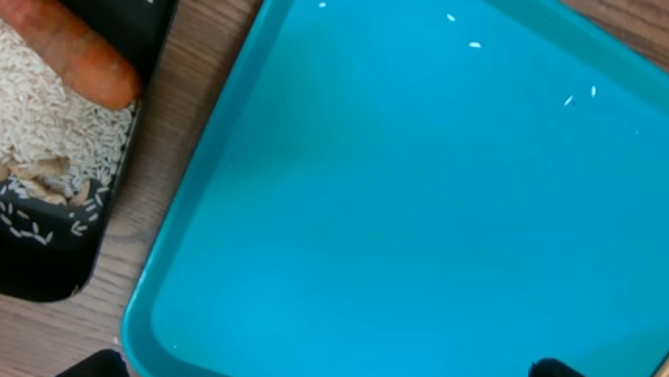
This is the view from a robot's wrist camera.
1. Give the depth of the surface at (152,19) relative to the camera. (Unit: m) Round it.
0.25
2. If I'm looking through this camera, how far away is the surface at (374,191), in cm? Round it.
30
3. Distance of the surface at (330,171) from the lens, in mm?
294
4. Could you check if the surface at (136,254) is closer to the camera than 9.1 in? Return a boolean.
False
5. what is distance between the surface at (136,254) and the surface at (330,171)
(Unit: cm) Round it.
12
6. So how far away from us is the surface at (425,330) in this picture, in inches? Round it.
14
